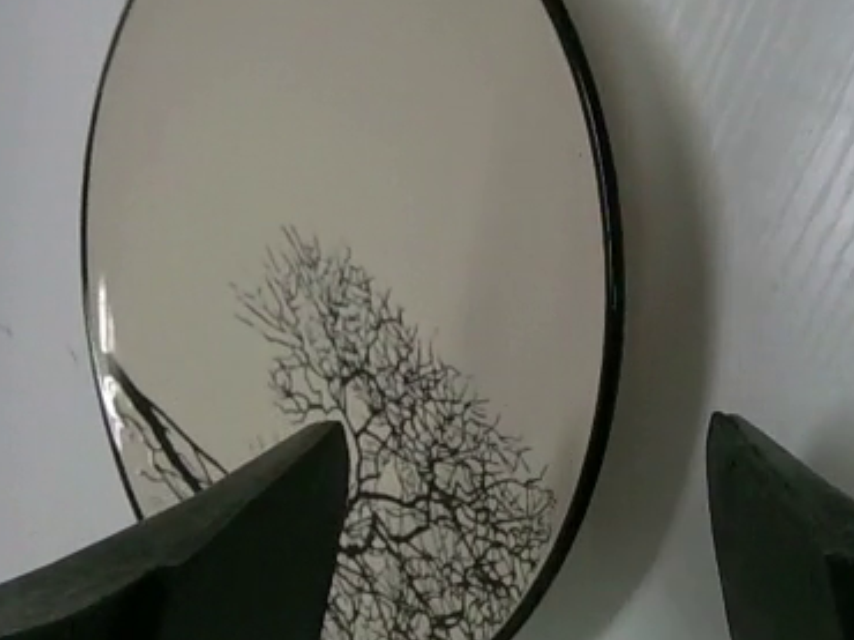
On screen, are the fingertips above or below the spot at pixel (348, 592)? Above.
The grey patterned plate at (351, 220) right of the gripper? No.
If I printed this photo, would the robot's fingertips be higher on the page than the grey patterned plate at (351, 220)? No.
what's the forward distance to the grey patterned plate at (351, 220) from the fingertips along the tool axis About 4 inches.
